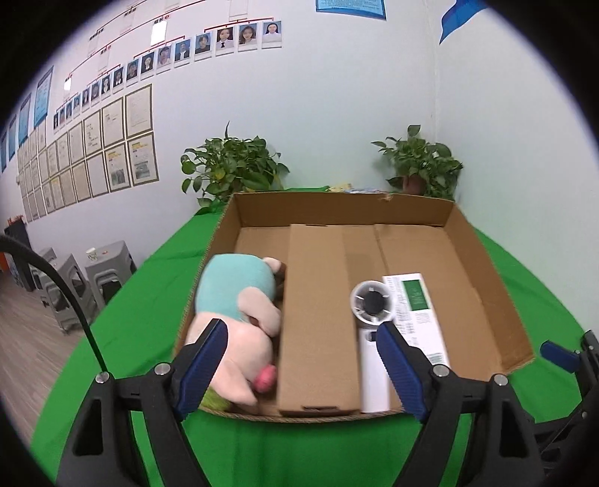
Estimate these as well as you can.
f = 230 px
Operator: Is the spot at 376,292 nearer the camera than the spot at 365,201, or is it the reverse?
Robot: spot at 376,292
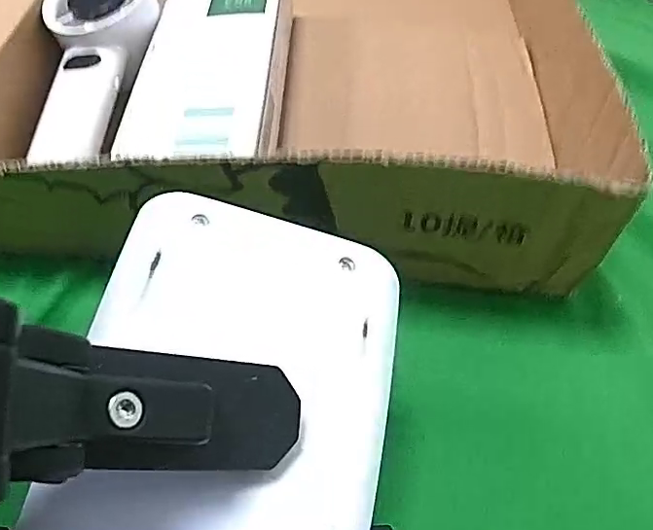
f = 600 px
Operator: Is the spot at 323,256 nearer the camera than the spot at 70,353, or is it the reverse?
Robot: spot at 70,353
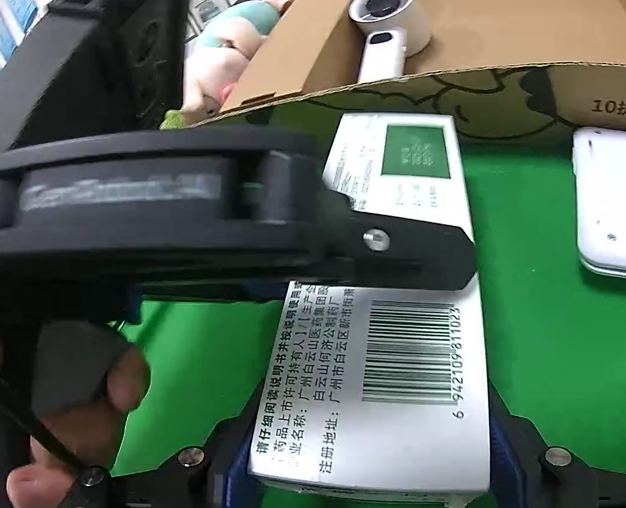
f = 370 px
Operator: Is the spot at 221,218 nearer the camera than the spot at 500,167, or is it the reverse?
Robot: spot at 221,218
